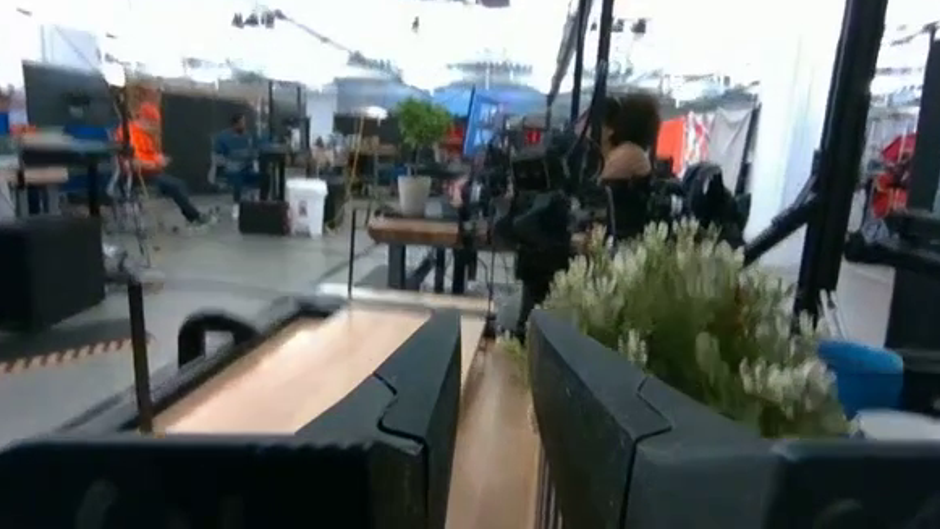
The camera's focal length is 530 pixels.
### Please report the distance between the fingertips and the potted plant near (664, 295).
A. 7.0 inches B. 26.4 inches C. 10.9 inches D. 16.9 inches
A.

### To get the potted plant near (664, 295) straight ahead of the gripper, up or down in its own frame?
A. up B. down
B.

